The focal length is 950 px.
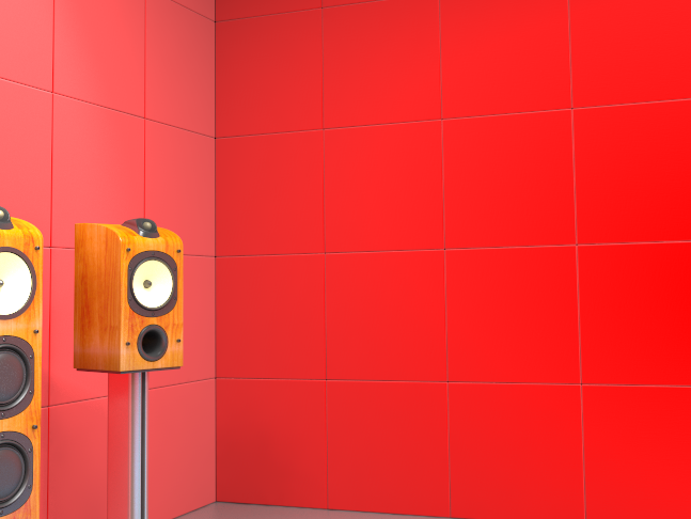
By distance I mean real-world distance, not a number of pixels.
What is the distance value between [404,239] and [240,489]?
1.22m

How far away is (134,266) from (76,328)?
274mm

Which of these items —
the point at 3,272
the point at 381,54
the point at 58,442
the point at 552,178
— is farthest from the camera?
the point at 381,54

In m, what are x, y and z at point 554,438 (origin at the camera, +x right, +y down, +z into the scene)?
(0.75, 0.64, 3.41)

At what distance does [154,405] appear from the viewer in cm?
357

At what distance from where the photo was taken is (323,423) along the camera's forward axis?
3.77 meters

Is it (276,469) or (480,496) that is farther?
(276,469)

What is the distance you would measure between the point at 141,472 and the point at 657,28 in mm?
2274

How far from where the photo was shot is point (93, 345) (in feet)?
8.64

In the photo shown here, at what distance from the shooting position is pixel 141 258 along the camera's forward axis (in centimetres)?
260

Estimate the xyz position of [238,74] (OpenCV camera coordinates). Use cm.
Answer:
(-45, -78, 397)

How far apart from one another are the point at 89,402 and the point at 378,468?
1124 millimetres

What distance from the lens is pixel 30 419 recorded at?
86.5 inches

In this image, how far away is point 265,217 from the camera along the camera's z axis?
12.8ft

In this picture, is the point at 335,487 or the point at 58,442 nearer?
the point at 58,442

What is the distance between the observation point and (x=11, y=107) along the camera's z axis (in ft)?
9.56

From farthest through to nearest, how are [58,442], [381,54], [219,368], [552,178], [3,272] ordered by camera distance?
[219,368], [381,54], [552,178], [58,442], [3,272]

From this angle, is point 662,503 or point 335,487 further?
point 335,487

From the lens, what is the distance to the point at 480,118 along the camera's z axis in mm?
3547

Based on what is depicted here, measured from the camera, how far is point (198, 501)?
382cm

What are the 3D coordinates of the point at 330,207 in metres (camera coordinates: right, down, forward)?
(-0.06, -0.21, 3.78)

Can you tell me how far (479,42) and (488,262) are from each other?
0.84 metres

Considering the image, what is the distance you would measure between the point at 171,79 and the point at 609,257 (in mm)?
1802
